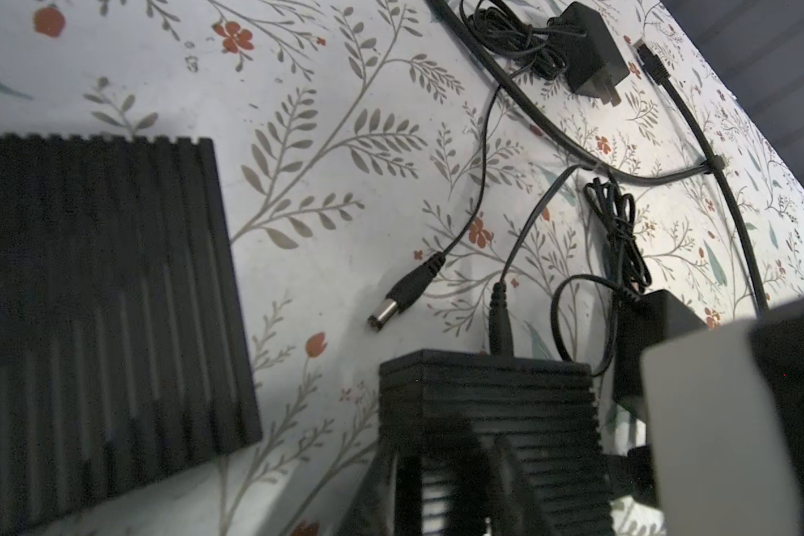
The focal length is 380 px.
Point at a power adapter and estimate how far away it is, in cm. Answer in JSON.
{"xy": [597, 69], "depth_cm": 24.2}
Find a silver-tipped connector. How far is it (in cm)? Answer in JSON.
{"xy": [389, 305], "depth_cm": 12.4}
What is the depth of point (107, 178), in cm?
7.9
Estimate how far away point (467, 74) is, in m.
0.203
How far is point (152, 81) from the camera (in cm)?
11.6
